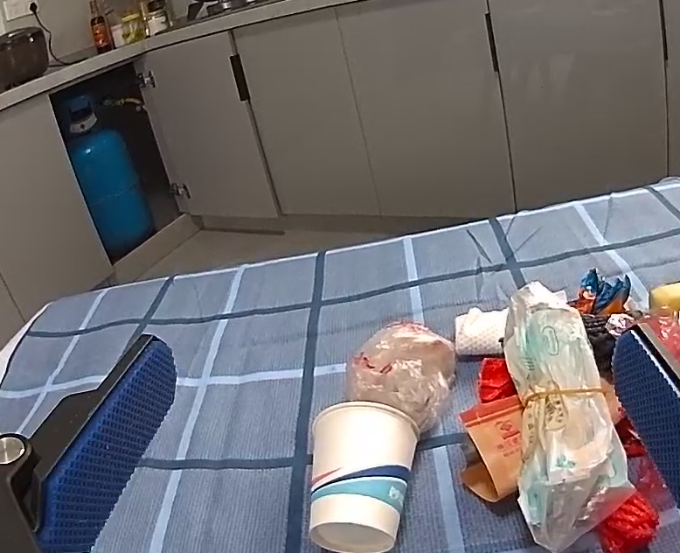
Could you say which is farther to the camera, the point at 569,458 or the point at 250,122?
the point at 250,122

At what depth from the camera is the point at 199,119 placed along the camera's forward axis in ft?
5.882

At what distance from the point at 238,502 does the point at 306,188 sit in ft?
4.737

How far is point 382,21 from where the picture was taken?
130.6 centimetres

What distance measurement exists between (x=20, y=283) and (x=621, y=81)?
69.79 inches

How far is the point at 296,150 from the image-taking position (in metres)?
1.674

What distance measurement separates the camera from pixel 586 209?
58.7 centimetres

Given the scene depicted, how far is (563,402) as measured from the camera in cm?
28.5

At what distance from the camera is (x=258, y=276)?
2.146 feet

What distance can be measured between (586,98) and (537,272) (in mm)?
878

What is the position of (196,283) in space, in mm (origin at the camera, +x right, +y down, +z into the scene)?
(-182, 13, 671)

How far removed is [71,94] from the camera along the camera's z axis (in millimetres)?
1723

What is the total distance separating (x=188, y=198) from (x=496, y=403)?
1.894 m

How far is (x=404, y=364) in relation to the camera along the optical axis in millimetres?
368

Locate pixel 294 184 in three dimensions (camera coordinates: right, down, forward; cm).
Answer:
(-15.0, -30.1, 175.6)

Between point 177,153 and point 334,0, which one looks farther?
point 177,153

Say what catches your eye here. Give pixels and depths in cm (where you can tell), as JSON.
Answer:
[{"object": "brown paper packet", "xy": [496, 449], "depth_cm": 30.1}, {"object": "white paper cup", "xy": [361, 479], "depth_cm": 30.7}, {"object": "rubber band", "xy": [565, 397]}, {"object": "crumpled clear plastic bag", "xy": [400, 370]}]

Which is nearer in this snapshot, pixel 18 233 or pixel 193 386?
pixel 193 386
